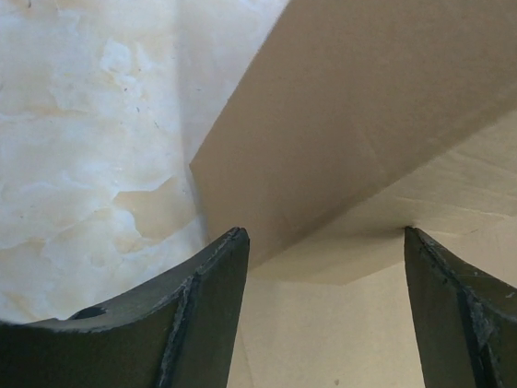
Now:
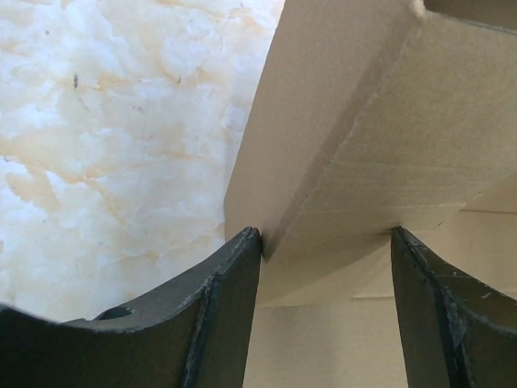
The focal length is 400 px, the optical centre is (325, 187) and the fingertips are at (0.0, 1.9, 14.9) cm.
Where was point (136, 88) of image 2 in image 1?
out of view
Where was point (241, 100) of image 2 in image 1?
[125, 33]
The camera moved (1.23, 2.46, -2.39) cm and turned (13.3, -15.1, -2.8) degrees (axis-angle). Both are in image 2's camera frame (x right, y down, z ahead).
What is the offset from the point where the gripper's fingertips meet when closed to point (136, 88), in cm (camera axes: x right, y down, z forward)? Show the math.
In image 1: out of view, so can't triangulate
Estimated depth ≈ 23.5 cm
Right of the camera = (x - centre x) · depth / focal length = (136 - 325) · 23.5 / 400 = -11.1 cm
Down from the camera = (y - centre y) · depth / focal length = (88 - 187) · 23.5 / 400 = -5.8 cm
From the fingertips = (right, down, depth) - fingertips = (-11.1, -5.8, 23.5) - (0.0, 1.9, 14.9) = (-11.1, -7.7, 8.6) cm
Between the fingers? no
